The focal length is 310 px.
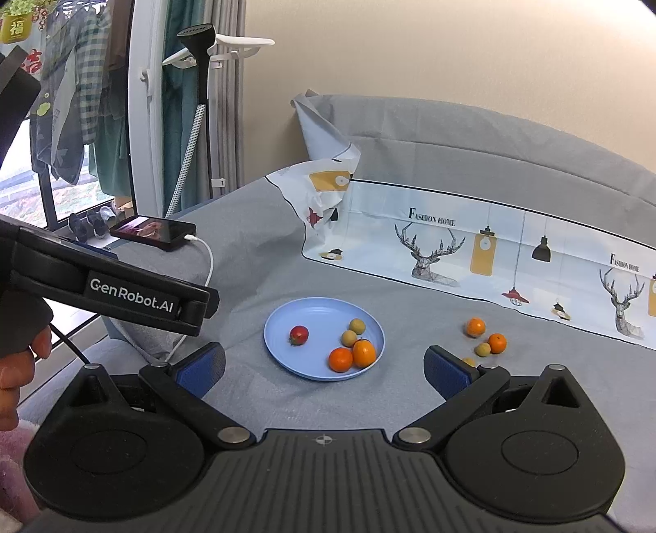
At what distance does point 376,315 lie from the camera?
22.65 inches

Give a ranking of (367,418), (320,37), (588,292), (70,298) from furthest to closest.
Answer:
1. (320,37)
2. (588,292)
3. (367,418)
4. (70,298)

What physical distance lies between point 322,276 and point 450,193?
1.285 ft

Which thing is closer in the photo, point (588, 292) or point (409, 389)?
point (409, 389)

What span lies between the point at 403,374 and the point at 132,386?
42.7 cm

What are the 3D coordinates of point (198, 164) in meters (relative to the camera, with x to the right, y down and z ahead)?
(-0.437, -0.378, 0.942)

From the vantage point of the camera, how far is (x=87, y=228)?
1806mm

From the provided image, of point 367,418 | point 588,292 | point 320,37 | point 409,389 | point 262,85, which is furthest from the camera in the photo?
point 262,85

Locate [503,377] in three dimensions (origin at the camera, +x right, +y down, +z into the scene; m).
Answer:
(0.054, 0.031, 0.078)

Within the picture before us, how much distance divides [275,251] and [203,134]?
551mm

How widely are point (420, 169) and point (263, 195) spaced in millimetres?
407

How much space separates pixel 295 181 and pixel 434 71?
21.87 inches

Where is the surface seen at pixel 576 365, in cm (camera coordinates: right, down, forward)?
(49.3, 17.9, 43.2)

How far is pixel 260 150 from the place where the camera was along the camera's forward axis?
3.664 feet

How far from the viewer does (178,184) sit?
820 millimetres

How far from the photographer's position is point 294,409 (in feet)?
1.219

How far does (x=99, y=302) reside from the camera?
0.096m

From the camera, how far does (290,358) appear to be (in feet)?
1.502

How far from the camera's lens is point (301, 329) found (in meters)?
0.488

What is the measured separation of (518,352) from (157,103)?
4.290ft

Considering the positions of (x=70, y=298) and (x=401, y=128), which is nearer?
(x=70, y=298)

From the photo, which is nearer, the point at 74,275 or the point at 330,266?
the point at 74,275

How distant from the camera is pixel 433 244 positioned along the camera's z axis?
2.528 feet
